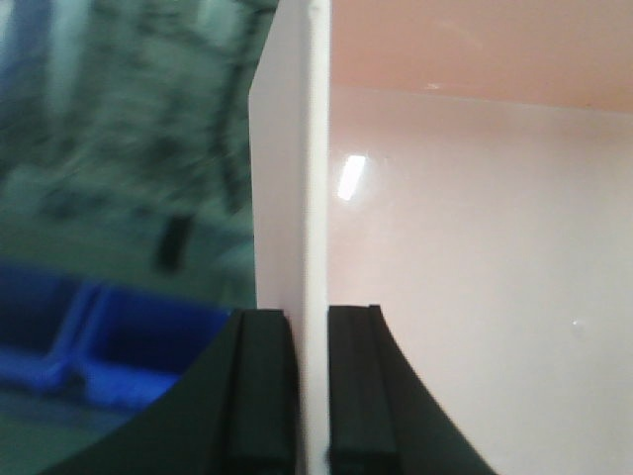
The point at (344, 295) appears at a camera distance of 20.9 centimeters.
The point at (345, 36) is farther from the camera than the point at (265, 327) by 8.6 centimeters.
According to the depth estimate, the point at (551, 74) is 21.8 centimeters from the camera.
